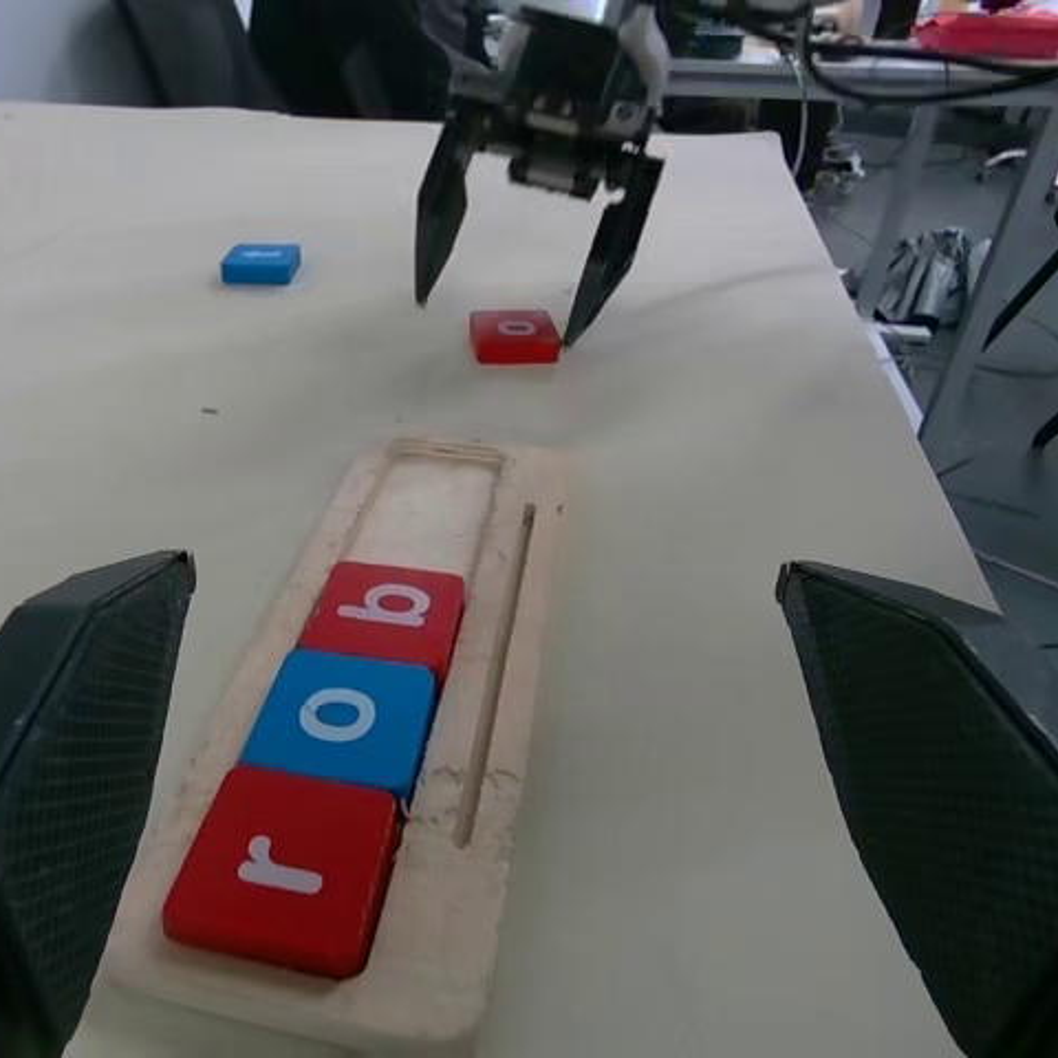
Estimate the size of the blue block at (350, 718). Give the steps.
Actual span: about 3.0 cm
Edges: (268, 700), (427, 736)
Span in pixels = sqrt((427 - 268)^2 + (736 - 700)^2) = 163 px
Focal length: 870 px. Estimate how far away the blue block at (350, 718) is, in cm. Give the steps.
Depth = focal length * actual span / span in pixels = 870 * 3.0 / 163 = 16.0 cm
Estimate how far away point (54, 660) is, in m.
0.067
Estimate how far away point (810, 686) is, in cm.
9.9
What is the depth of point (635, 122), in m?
0.291
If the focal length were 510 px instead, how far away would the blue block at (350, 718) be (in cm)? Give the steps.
Depth = focal length * actual span / span in pixels = 510 * 3.0 / 163 = 9.4 cm
